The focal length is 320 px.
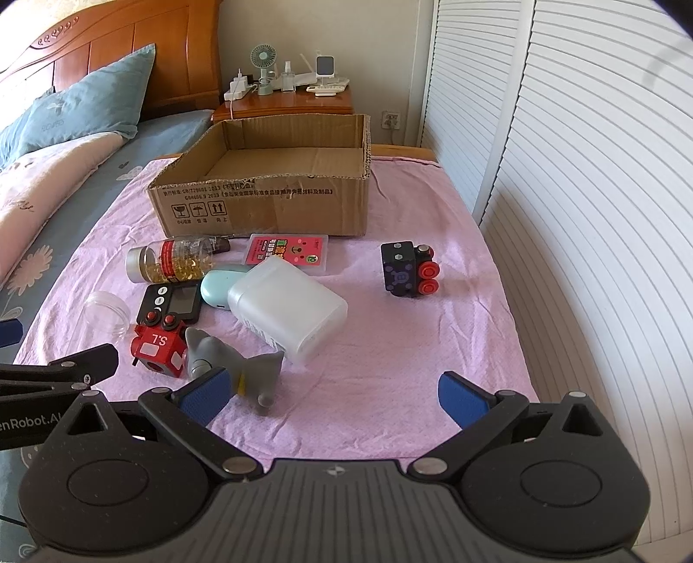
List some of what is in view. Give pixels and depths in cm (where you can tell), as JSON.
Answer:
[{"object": "purple wheeled block", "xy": [409, 271], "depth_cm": 27.9}, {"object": "pink card case", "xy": [288, 253]}, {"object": "pink cloth", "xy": [412, 347], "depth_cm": 27.0}, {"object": "frosted white container", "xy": [288, 305], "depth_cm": 24.8}, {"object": "cardboard box", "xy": [269, 208], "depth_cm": 33.0}]

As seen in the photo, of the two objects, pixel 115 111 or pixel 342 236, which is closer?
pixel 342 236

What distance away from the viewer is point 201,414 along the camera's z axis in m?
0.101

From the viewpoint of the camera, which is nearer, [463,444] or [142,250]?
[463,444]

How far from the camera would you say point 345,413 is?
0.759ft

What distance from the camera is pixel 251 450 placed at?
0.210 m

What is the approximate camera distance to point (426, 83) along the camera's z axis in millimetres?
1121

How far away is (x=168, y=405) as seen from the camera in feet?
0.255

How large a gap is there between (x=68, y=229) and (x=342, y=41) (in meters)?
1.199

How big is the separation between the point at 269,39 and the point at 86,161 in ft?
2.814

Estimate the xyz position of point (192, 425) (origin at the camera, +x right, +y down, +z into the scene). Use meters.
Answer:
(-0.036, 0.032, 0.070)

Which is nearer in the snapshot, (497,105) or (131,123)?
(497,105)

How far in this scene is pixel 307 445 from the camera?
0.701 feet

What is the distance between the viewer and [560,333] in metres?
0.437

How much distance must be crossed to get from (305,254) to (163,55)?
3.935ft

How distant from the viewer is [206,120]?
36.28 inches

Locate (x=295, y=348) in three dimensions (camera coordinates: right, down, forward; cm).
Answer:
(-3.0, 3.7, 23.2)

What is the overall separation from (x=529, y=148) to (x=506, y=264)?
0.253 meters
